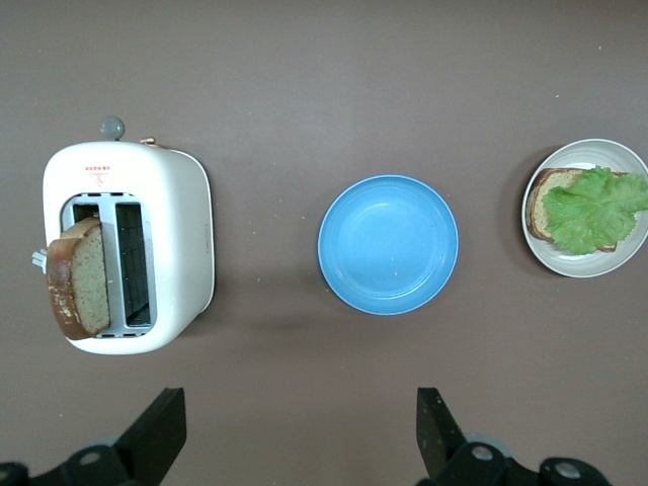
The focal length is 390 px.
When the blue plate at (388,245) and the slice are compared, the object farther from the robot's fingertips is the blue plate.
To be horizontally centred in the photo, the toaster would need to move right.
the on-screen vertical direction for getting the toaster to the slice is down
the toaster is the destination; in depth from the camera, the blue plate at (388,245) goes closer
